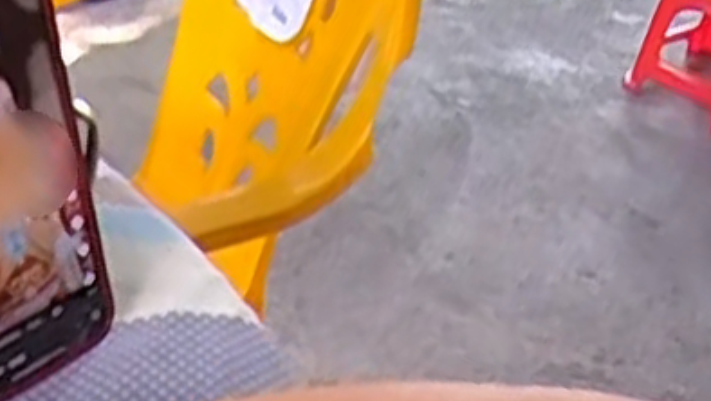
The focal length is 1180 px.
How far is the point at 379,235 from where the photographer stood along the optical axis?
70.20 inches

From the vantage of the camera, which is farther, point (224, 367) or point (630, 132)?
point (630, 132)

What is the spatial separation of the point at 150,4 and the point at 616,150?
877 millimetres

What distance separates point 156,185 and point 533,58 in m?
1.211

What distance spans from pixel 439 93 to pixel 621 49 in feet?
1.630

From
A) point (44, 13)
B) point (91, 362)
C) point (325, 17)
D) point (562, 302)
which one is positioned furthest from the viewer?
point (562, 302)

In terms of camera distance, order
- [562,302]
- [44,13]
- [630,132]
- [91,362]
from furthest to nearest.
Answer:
[630,132] > [562,302] > [91,362] > [44,13]

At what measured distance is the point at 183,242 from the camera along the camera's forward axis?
526 millimetres

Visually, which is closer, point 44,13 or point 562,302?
point 44,13

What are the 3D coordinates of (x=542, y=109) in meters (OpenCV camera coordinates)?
(0.341, -0.167, 2.140)

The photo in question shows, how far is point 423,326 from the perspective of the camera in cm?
168.5

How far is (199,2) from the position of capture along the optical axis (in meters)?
1.100

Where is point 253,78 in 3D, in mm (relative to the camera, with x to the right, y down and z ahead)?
(-94, -113, 1083)

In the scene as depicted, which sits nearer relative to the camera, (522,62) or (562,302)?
(562,302)

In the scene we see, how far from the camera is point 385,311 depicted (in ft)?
5.569

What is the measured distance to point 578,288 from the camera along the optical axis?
1.807m

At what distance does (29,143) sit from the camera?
41.5 centimetres

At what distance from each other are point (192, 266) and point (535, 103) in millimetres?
1704

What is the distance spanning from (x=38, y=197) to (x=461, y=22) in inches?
73.15

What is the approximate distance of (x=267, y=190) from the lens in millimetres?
884

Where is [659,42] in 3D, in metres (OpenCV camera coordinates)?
(0.574, -0.298, 2.204)

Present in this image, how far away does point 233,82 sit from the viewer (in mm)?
1103

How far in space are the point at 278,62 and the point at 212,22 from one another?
8.6 centimetres
